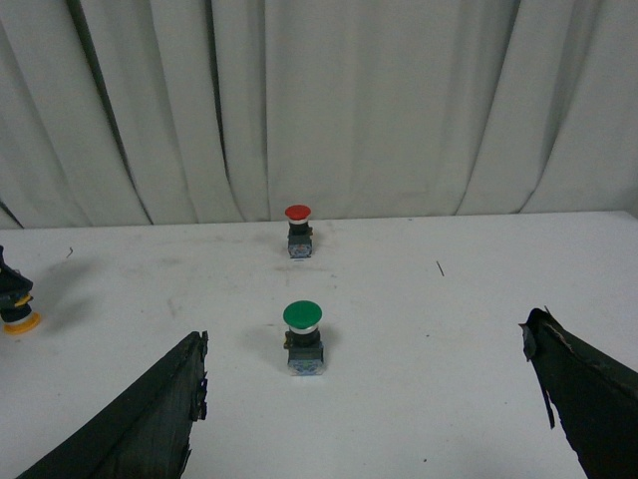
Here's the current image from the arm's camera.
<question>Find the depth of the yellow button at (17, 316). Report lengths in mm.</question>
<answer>Close to 477 millimetres.</answer>
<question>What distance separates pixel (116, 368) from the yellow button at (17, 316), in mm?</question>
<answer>Roughly 156 millimetres.</answer>
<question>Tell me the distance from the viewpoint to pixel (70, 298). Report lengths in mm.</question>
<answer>Pixel (70, 298) sits about 543 millimetres away.</answer>
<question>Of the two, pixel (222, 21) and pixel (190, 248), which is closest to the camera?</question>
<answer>Pixel (222, 21) is closer.</answer>
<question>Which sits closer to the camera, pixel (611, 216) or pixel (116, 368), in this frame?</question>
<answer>Should be pixel (116, 368).</answer>
